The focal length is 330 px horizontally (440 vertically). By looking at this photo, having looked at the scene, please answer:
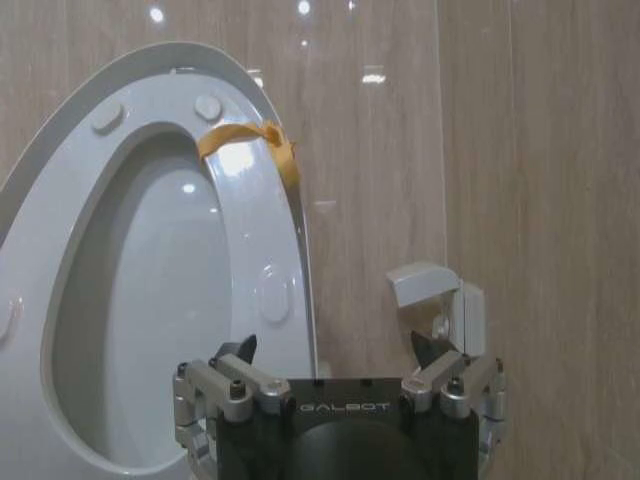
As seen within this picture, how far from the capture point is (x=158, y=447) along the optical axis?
366mm

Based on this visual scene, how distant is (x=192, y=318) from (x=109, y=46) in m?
0.566

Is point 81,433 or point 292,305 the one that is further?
point 81,433

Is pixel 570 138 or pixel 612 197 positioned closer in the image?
pixel 612 197

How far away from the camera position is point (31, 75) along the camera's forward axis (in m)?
0.680

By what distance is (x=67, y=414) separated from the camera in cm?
35.6

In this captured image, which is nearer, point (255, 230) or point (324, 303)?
point (255, 230)

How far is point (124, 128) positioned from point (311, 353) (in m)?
0.318

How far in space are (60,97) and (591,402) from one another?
0.977 metres

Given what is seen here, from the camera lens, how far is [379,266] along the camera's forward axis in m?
0.661

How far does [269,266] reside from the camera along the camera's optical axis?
12.90 inches

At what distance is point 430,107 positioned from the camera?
682 millimetres

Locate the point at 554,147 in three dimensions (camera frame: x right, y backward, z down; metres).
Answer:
(0.282, -0.396, -0.091)

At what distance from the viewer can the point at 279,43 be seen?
691 millimetres

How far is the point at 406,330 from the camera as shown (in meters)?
0.656

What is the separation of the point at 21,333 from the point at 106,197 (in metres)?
0.139

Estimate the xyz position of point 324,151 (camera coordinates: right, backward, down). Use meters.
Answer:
(0.000, -0.678, -0.148)

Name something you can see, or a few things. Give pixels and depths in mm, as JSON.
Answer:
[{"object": "raised lid", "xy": [150, 301], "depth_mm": 404}]
